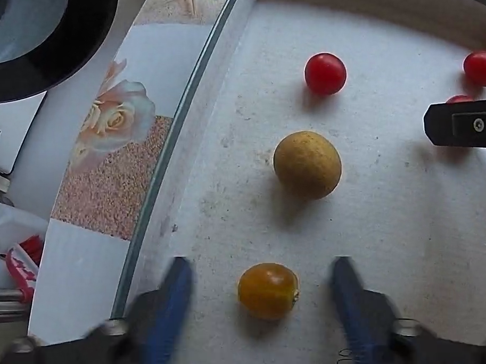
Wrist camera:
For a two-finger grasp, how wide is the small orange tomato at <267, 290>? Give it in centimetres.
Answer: around 2.2 cm
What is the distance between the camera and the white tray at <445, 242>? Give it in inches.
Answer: around 5.1 in
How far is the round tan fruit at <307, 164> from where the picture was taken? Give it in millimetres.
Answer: around 118 mm
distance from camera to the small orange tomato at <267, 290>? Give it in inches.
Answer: around 4.3 in
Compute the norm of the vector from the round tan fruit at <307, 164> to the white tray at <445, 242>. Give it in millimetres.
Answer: around 76 mm
